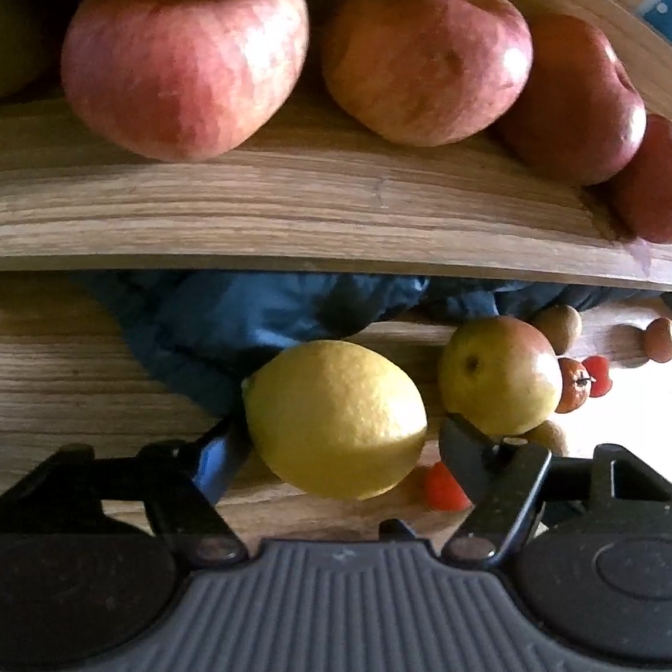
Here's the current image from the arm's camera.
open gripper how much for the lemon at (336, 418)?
Approx. 5.5 cm.
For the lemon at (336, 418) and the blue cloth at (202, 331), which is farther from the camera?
The blue cloth.
